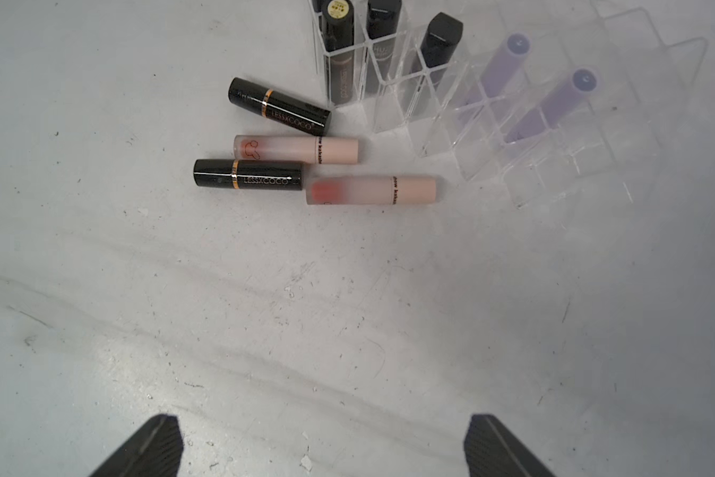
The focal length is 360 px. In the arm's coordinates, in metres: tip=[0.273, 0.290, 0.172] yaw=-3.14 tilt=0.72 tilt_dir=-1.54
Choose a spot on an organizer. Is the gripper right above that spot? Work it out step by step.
Organizer: pixel (554, 100)
Spot straight below the gripper: (329, 369)
Offset right in the image ≈ 0.134 m
Offset up in the image ≈ 0.150 m
Image right, in the arm's axes = (cos(yaw), sin(yaw)) = (cos(-3.14), sin(-3.14)) = (-1.000, -0.002)
Image up, in the arm's axes = (-sin(yaw), cos(yaw)) = (0.002, -1.000)
Move = offset right · image right + offset up · image up = 0.134 · (-1.000, -0.002) + 0.150 · (0.002, -1.000) = (-0.134, -0.150) m
Goal = tip + move = (0.273, 0.290) + (-0.134, -0.150) = (0.139, 0.140) m
Distance to move = √((-0.134)² + (-0.150)²) = 0.201 m
Lined up (within 0.02 m)? 0.201 ≥ 0.02, so no
